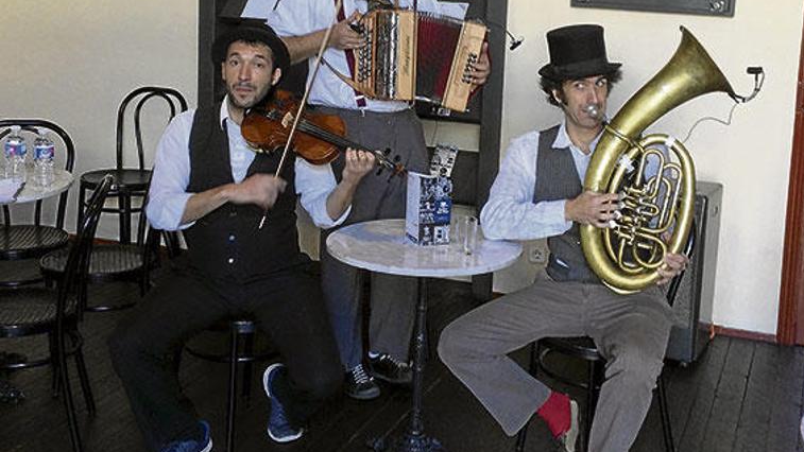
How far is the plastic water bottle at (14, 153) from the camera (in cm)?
406.6
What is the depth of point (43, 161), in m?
4.102
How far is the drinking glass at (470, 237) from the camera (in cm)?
344.3
